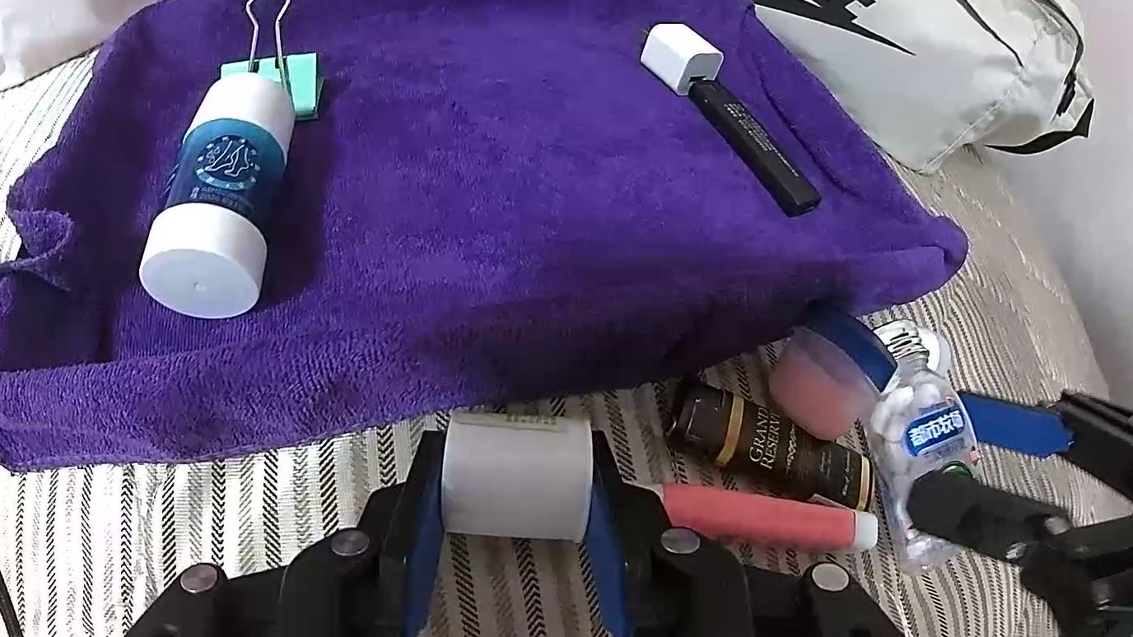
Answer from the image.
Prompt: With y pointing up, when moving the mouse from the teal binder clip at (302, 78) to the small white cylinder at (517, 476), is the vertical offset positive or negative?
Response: negative

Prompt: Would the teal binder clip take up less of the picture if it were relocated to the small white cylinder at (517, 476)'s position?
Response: no

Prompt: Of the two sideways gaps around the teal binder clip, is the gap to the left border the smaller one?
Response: yes

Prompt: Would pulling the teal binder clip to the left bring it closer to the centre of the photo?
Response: no

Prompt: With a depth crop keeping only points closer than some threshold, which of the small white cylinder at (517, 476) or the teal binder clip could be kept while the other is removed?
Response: the small white cylinder

